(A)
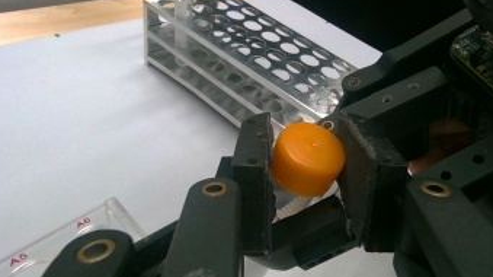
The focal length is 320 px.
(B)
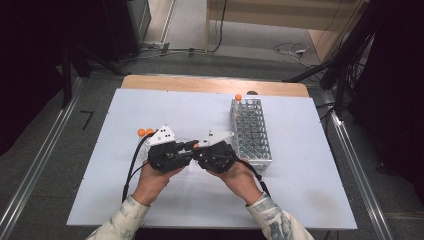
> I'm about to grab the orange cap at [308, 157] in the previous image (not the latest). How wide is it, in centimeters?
roughly 2.2 centimetres
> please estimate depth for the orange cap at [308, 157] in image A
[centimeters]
roughly 9.5 centimetres
